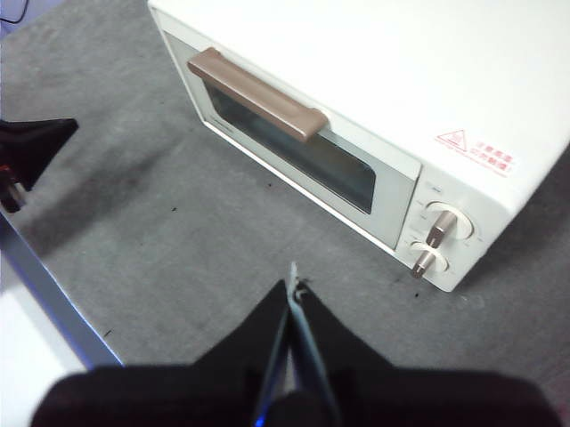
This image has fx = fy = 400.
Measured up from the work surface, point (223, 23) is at 0.201 metres.
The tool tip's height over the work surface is 0.296 metres.
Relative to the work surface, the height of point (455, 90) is 0.201 metres.
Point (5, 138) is 0.146 metres above the work surface.
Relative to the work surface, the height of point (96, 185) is 0.000 metres.
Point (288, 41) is 0.201 metres above the work surface.
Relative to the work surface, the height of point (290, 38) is 0.201 metres.
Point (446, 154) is 0.201 metres above the work surface.
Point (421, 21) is 0.201 metres above the work surface.
